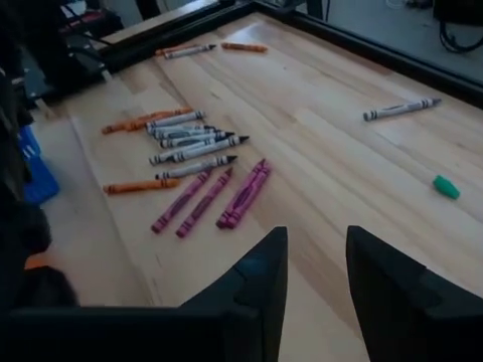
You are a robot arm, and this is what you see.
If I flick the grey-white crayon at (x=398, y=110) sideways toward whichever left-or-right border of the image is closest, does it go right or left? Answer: right
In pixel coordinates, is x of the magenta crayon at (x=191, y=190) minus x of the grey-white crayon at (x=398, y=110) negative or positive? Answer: negative
